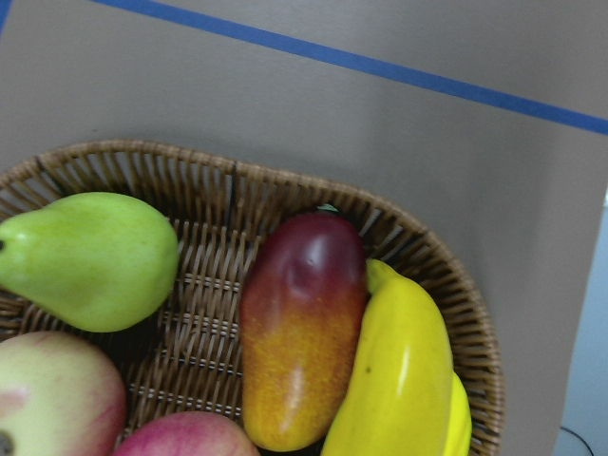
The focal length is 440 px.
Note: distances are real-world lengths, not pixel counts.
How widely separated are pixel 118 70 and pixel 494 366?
0.910 ft

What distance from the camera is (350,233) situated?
228mm

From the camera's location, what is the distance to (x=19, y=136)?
26.8 centimetres

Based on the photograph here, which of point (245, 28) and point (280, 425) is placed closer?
point (280, 425)

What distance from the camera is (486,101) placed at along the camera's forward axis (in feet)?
0.905

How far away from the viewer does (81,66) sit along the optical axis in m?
0.272

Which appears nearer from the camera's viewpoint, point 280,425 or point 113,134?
point 280,425

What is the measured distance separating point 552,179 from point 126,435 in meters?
0.294

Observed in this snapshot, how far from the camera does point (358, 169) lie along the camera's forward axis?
10.69 inches

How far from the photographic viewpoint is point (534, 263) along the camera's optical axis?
0.271 meters

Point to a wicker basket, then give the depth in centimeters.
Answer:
(284, 196), 23.5 centimeters

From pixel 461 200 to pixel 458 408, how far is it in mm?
122

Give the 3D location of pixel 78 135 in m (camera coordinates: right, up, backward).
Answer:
(-0.139, 0.056, -0.269)

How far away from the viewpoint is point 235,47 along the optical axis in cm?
27.5

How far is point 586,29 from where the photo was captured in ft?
0.918

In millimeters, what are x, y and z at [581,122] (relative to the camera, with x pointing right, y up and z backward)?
(176, 66, -276)

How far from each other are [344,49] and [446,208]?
0.119 meters
